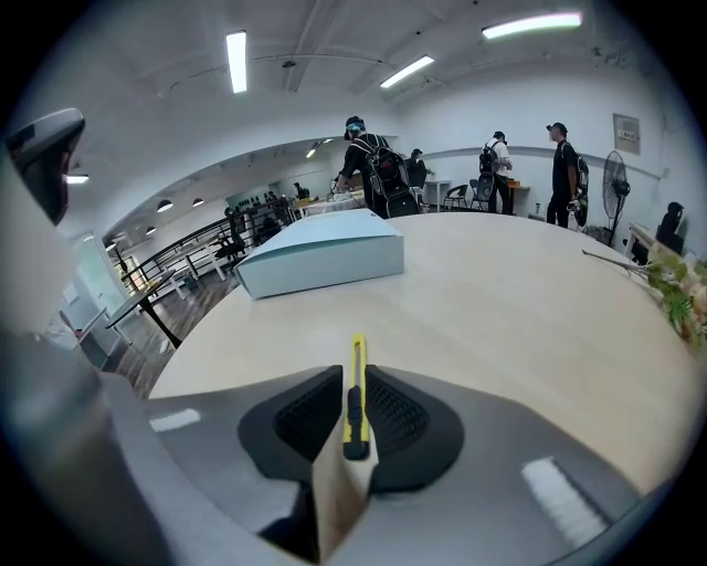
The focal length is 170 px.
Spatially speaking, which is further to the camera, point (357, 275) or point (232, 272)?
point (232, 272)

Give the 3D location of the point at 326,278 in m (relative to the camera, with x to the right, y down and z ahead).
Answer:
(-0.036, -0.006, 0.220)

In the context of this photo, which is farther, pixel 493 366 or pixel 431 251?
pixel 431 251

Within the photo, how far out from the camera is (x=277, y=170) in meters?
4.848

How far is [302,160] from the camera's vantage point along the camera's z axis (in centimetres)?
498.4

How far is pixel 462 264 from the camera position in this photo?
21.5cm

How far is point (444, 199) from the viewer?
11.945 ft

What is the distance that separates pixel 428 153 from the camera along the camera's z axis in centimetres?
366.2

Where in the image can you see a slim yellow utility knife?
(354,399)

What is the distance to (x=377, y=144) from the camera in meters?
1.177

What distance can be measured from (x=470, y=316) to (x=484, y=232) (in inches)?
12.00

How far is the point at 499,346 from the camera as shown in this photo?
101 millimetres

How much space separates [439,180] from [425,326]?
17.424 ft

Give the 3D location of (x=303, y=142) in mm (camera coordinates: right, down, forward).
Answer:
(-1163, -3257, 3103)

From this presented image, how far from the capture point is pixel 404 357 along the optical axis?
11.6 cm

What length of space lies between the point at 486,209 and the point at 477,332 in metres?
4.555

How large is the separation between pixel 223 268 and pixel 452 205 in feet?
18.573

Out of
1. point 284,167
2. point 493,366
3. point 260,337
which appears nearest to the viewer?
point 493,366
